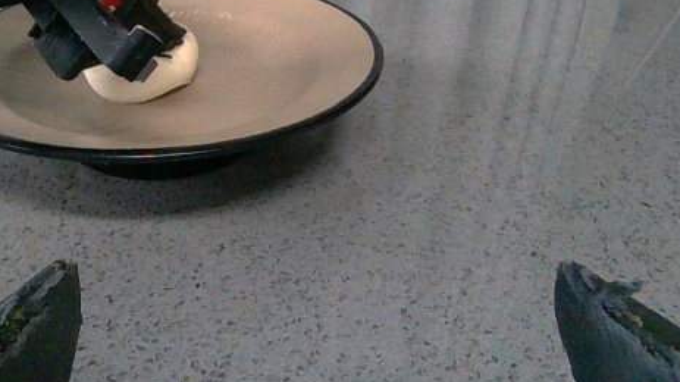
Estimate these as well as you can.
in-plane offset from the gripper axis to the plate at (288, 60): 0.3 inches right, 2.1 inches down
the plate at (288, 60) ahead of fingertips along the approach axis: 9.3 inches
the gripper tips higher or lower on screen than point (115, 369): higher
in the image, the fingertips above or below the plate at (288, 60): below
